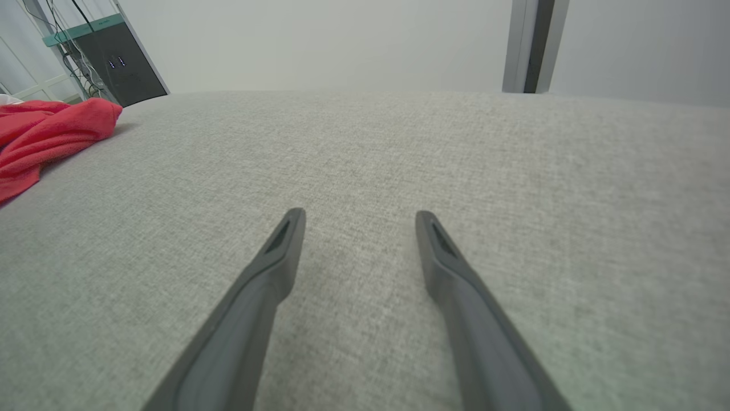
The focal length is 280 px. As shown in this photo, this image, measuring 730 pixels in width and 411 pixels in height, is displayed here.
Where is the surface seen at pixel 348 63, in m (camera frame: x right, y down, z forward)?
(-0.030, -0.287, 0.574)

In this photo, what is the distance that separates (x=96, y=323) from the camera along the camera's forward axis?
0.105 meters

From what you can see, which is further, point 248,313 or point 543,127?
point 543,127

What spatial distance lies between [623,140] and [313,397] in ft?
0.594

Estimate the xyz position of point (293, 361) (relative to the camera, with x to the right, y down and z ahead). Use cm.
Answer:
(-2.1, 4.8, 8.3)

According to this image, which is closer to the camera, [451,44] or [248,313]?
[248,313]

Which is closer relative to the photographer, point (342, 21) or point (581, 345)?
point (581, 345)

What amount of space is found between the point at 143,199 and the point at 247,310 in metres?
0.149

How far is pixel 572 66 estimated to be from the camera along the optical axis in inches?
16.53

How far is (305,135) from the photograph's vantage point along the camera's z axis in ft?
0.636

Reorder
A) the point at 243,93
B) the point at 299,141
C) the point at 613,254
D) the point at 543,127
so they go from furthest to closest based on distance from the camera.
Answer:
1. the point at 243,93
2. the point at 299,141
3. the point at 543,127
4. the point at 613,254

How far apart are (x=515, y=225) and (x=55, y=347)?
18.3 cm

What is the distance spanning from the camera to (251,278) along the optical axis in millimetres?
75

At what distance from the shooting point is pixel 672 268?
3.29 inches

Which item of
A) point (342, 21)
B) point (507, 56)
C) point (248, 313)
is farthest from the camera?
point (342, 21)

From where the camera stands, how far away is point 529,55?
43.8cm

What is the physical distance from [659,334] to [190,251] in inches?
6.63

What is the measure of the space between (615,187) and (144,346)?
0.191 metres

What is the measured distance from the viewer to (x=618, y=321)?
7.5 cm

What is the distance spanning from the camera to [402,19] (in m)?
0.476

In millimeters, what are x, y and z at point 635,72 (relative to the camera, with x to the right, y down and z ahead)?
(397, -189, 386)

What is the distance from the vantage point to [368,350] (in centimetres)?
8.2
